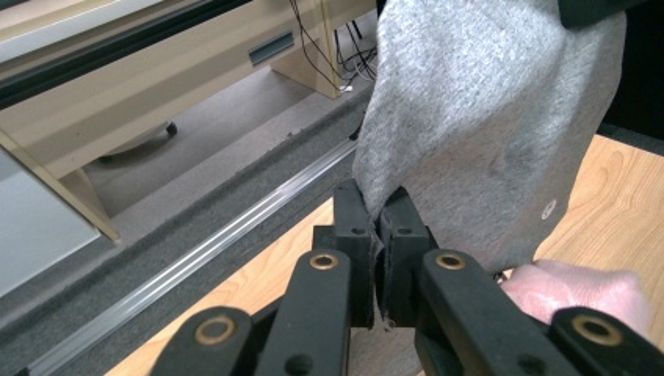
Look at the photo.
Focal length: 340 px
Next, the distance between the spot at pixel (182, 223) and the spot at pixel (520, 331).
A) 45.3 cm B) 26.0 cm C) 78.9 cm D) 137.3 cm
D

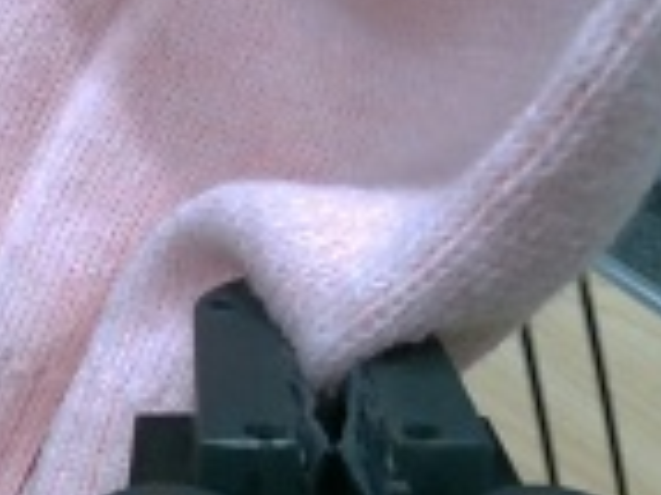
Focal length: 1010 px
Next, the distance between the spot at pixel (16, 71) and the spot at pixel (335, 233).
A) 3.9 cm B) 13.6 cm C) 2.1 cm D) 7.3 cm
D

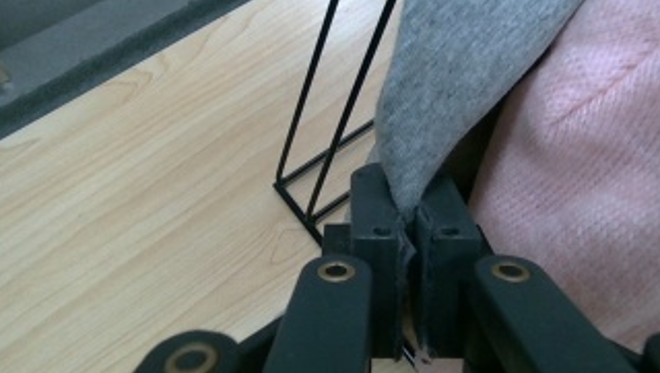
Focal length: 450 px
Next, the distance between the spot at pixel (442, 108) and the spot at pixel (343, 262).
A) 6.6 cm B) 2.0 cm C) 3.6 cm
C

